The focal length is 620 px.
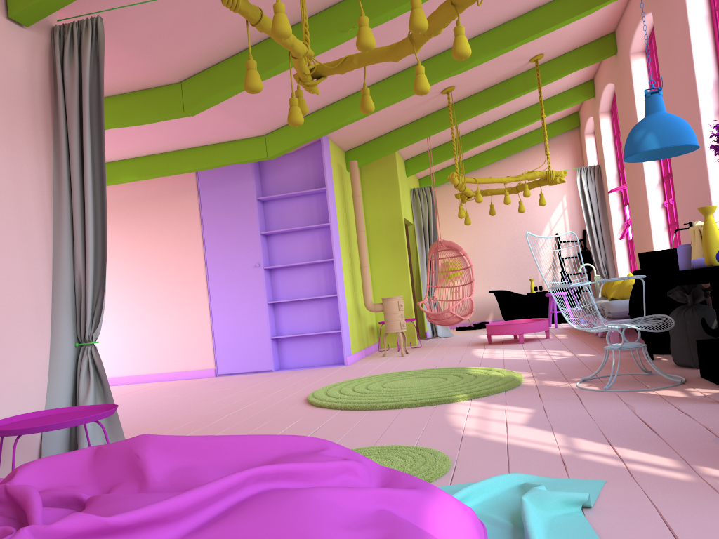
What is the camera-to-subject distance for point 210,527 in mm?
1367

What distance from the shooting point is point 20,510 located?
158 centimetres

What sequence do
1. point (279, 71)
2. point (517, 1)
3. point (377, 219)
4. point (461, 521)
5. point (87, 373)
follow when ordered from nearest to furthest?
point (461, 521) → point (87, 373) → point (279, 71) → point (517, 1) → point (377, 219)

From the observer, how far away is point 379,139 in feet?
30.4

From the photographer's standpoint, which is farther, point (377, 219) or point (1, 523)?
point (377, 219)

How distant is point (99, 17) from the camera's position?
3866 mm

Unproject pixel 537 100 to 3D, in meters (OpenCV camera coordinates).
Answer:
(3.02, -2.99, 10.58)

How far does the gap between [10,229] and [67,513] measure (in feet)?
7.40

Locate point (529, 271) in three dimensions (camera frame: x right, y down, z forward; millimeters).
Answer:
(3513, -112, 12848)

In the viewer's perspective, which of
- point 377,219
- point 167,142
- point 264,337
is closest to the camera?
point 167,142

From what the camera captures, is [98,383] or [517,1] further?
[517,1]

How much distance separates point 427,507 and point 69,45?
11.7ft

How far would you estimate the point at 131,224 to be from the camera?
8785 millimetres

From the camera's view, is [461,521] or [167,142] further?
[167,142]

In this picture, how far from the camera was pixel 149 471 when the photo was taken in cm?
180

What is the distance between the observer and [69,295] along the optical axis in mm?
3702

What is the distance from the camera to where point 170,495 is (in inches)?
62.5

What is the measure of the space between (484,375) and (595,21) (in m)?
5.12

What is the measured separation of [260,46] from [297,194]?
3.09 meters

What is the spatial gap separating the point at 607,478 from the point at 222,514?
5.86 feet

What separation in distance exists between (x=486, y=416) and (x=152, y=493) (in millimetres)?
2815

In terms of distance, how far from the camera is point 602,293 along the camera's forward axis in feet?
30.3

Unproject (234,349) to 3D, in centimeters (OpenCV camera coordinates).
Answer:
(-169, 99, 840)
